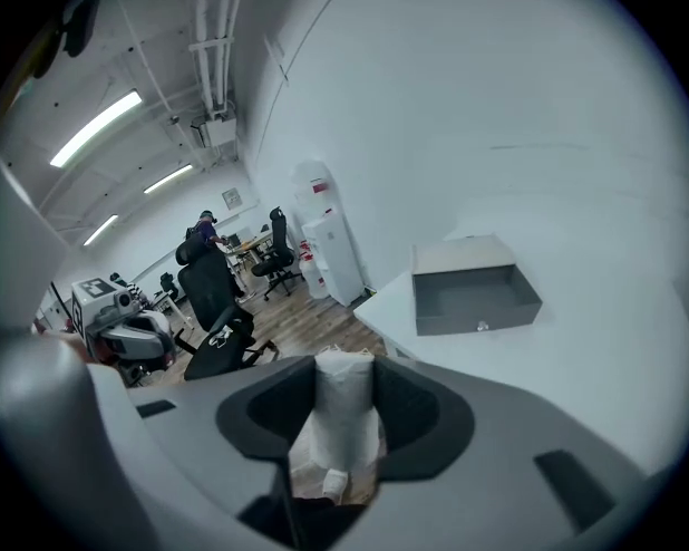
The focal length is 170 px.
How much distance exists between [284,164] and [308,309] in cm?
172.5

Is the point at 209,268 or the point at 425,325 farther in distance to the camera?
the point at 209,268

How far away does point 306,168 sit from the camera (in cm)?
113.7

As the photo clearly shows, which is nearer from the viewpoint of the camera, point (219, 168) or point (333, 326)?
point (333, 326)

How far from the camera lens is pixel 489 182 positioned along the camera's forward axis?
431 mm

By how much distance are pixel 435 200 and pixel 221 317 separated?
1.26 meters

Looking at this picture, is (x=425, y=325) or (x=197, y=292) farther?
(x=197, y=292)

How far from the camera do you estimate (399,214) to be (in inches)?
34.53

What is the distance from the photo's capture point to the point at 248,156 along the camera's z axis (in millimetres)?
2932

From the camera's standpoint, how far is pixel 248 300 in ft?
8.13

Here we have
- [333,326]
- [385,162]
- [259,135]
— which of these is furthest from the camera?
[259,135]

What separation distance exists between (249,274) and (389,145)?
12.169ft

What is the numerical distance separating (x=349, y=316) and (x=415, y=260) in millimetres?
1178

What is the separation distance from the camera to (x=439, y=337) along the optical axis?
0.28 metres

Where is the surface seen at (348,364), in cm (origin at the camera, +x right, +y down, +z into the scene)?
(0.3, 5.7, 10.1)

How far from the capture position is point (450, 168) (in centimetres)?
52.4

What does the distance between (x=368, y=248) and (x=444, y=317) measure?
3.519 ft

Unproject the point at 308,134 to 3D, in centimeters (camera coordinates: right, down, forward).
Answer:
(-29.1, -113.6, 110.2)

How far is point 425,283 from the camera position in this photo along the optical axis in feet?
1.19

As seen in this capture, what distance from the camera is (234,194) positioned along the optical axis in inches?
157.10

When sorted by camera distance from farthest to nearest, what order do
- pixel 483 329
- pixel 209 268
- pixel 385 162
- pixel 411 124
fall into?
1. pixel 209 268
2. pixel 385 162
3. pixel 411 124
4. pixel 483 329

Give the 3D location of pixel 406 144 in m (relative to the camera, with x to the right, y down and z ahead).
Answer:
(0.278, -0.586, 0.615)

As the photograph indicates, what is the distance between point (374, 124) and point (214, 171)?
512.8cm
